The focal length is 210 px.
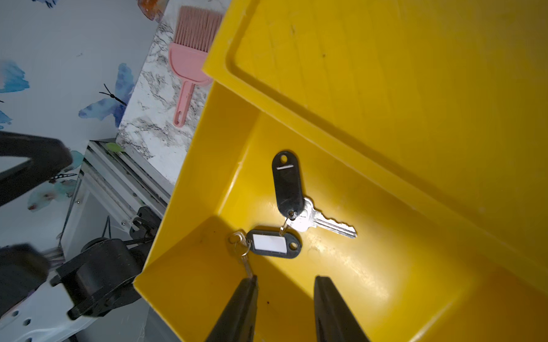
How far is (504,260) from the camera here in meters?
0.065

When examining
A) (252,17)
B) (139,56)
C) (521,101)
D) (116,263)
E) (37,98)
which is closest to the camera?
(521,101)

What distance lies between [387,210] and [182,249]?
0.528ft

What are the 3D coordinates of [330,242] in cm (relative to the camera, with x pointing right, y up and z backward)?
(4.3, -5.0, -15.4)

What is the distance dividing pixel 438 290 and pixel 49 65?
1.956 ft

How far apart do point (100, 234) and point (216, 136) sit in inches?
20.26

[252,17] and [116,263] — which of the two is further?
[116,263]

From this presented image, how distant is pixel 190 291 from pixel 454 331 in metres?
0.171

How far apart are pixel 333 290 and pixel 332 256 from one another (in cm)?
8.0

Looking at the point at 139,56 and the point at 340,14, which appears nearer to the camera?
the point at 340,14

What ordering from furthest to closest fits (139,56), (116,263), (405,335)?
(139,56), (116,263), (405,335)

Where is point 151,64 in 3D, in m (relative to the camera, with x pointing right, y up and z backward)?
(-0.241, 0.195, -0.417)

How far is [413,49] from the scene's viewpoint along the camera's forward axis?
0.073m

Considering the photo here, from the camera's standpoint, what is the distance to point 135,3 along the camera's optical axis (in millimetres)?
415

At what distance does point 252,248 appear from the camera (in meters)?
0.177

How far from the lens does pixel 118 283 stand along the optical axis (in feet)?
0.904

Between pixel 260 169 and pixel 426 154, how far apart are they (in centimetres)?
11.9

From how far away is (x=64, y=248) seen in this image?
20.71 inches

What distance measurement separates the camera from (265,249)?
172 millimetres

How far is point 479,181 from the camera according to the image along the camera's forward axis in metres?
0.067

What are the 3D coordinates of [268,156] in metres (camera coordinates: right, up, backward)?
(-0.004, 0.010, -0.167)

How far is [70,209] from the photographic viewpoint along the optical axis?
0.512m

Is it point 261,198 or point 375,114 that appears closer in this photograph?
point 375,114
